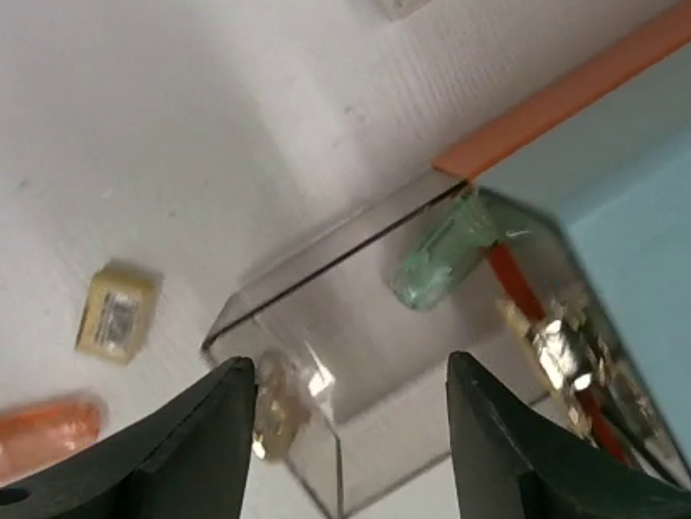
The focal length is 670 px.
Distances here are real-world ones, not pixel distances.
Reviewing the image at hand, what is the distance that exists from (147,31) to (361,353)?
15.1 cm

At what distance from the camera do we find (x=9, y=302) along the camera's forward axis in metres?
0.272

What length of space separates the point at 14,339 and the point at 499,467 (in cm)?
24.5

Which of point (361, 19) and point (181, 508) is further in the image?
point (361, 19)

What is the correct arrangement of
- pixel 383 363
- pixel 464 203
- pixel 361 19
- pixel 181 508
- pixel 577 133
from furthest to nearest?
1. pixel 383 363
2. pixel 361 19
3. pixel 464 203
4. pixel 577 133
5. pixel 181 508

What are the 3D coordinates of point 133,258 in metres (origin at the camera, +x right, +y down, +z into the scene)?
(-0.084, 0.000, 0.270)

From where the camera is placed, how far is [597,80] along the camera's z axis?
0.692 ft

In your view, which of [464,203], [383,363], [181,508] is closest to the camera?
[181,508]

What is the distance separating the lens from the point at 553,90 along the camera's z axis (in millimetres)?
244

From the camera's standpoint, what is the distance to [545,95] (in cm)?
24.2

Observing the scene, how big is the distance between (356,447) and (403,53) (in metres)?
0.166

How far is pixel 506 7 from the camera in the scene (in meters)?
0.256

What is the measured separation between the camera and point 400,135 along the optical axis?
0.264 m

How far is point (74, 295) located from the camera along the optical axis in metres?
0.272

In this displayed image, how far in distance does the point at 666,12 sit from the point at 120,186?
22.3 centimetres

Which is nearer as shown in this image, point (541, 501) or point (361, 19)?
point (541, 501)

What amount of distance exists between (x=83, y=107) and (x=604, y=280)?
0.208m

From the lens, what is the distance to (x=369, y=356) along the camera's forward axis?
0.283 m

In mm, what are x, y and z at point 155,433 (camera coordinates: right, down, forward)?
(-28, 26, 98)

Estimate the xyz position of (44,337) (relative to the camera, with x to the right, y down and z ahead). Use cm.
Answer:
(-12.3, 3.2, 27.5)

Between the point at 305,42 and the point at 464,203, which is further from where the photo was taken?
the point at 305,42

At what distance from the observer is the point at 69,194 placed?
0.865ft

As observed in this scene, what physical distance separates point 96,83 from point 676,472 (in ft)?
0.762
